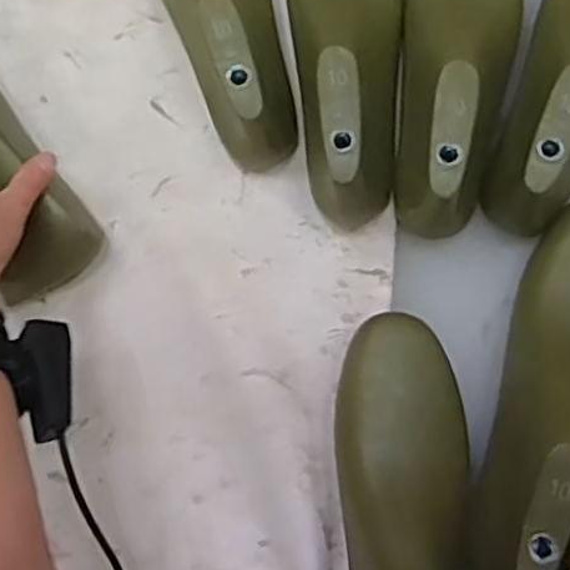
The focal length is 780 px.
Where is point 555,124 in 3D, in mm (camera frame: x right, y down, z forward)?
(173, -103, 491)

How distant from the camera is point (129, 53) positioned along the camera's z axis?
619 mm

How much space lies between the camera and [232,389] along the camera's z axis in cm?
56.2

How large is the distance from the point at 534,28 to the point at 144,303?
0.361m

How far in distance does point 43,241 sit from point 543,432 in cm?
35.7

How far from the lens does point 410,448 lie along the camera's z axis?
0.503 meters

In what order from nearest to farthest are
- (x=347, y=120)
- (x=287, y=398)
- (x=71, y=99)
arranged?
(x=347, y=120) → (x=287, y=398) → (x=71, y=99)

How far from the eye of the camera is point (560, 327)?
0.508 m

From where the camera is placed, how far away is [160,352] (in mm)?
572

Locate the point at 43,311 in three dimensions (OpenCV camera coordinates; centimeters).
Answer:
(-17.8, 1.8, 57.8)

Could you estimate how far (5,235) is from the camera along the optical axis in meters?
0.494

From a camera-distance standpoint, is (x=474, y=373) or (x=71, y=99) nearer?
(x=474, y=373)

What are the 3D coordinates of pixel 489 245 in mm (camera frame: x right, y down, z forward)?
(149, -30, 568)

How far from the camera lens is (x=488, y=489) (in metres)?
0.513

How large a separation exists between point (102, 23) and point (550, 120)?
361mm

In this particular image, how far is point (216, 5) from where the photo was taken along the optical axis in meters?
0.509

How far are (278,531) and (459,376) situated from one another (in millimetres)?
165

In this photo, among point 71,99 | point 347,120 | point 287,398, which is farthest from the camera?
point 71,99

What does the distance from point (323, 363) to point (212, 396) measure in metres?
0.082

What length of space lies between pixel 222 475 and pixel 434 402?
0.512ft

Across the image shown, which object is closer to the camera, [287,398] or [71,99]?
[287,398]

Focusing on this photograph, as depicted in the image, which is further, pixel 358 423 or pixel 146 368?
pixel 146 368

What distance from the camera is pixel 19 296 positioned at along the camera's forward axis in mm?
575
